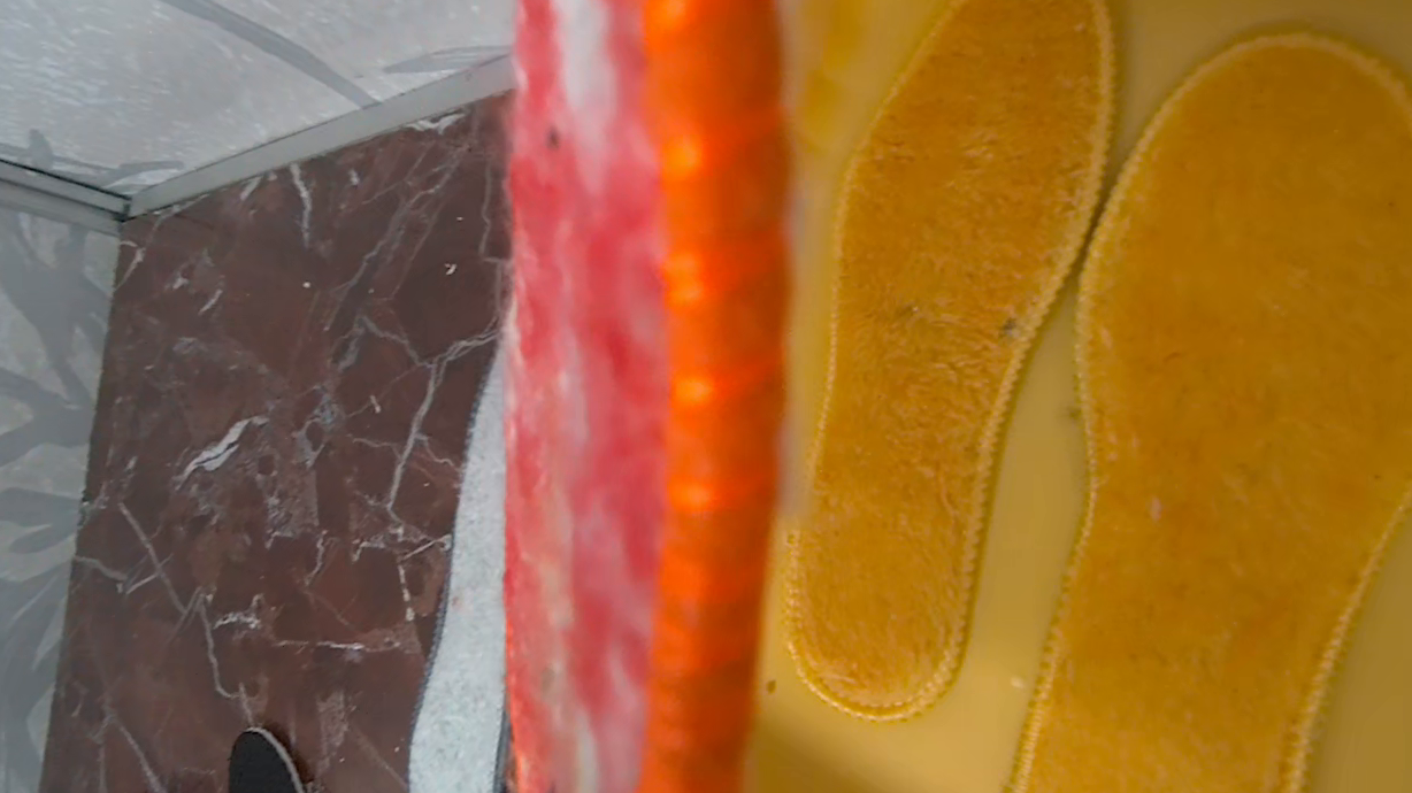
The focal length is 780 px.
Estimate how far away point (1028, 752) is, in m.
0.227
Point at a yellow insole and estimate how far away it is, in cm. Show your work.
Pixel: (979, 166)
Endpoints: (833, 297), (1026, 354)
Apparent size = √((1026 − 833)² + (354 − 297)²) = 201 px
True size ≈ 6.3 cm
Depth = focal length × true size ÷ apparent size = 780 × 6.3 ÷ 201 = 24.4 cm
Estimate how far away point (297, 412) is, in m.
0.491
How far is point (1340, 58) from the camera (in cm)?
20.7
